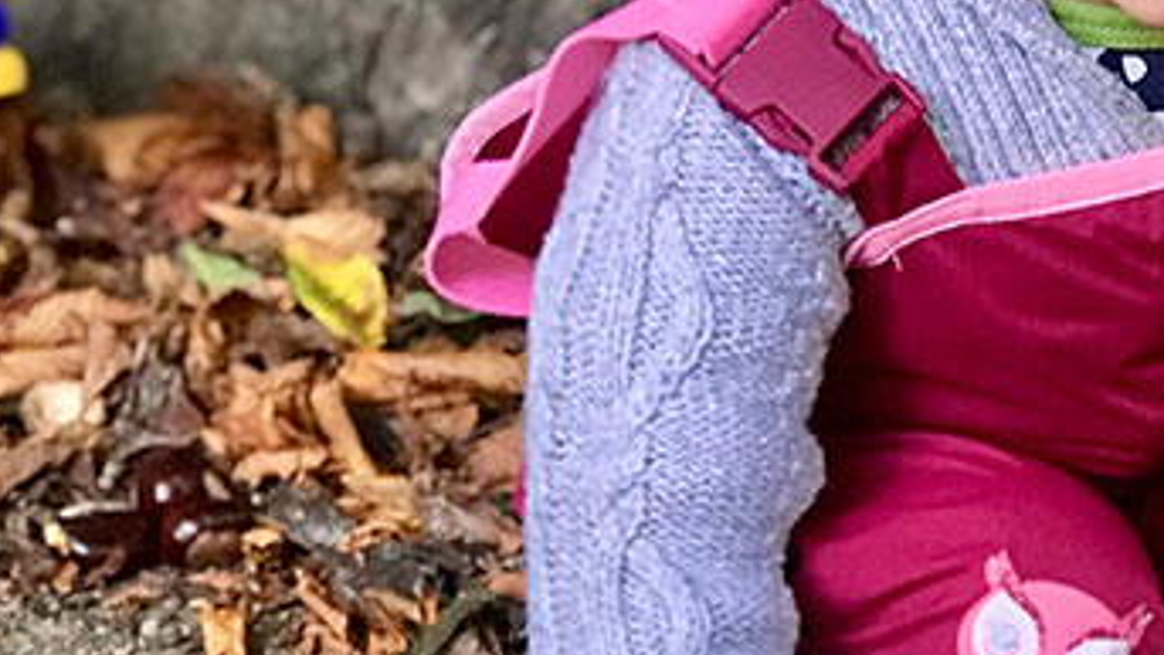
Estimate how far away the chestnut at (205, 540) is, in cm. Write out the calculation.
Edge pixels: (162, 535), (241, 535)
Actual size ≈ 6.8 cm
Size in pixels = 241 - 162 = 79 px
Focal length ≈ 3150 px
Depth = focal length × actual size / size in pixels = 3150 × 6.8 / 79 = 271.1 cm
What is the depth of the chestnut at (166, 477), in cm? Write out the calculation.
Edge pixels: (122, 476), (207, 476)
Actual size ≈ 7.4 cm
Size in pixels = 207 - 122 = 85 px
Depth = focal length × actual size / size in pixels = 3150 × 7.4 / 85 = 274.2 cm
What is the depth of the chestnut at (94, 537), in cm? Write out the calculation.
Edge pixels: (46, 538), (154, 538)
Actual size ≈ 9.2 cm
Size in pixels = 154 - 46 = 108 px
Depth = focal length × actual size / size in pixels = 3150 × 9.2 / 108 = 268.3 cm
